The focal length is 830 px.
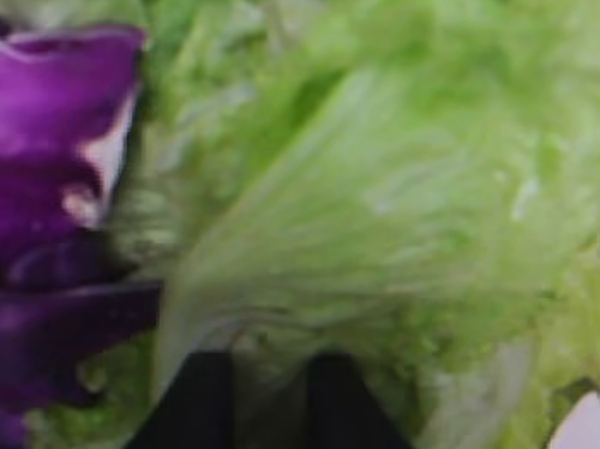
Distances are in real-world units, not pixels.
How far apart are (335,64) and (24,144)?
3.8 centimetres

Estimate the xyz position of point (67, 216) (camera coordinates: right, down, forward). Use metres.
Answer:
(-0.028, -0.001, 0.102)

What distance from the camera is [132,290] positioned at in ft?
0.36

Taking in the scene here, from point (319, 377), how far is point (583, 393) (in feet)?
0.13

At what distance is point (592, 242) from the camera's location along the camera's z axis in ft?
0.33

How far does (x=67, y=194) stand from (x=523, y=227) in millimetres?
53

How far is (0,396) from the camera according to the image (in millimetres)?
120

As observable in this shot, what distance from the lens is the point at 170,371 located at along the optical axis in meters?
0.11

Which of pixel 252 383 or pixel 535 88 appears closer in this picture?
pixel 535 88

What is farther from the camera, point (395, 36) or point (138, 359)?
point (138, 359)

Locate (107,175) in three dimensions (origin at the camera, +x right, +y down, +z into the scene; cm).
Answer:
(-2.3, -0.6, 9.9)

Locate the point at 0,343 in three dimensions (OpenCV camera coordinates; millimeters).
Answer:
(-38, 15, 107)

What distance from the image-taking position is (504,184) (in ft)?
0.29

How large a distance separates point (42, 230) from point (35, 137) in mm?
13

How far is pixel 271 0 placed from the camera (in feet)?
0.29

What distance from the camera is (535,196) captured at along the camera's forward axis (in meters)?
0.09

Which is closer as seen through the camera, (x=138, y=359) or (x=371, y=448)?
(x=371, y=448)

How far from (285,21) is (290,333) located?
3.9 cm

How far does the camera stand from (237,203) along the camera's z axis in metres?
0.09

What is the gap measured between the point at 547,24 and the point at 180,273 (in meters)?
0.05

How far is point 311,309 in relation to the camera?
0.332ft
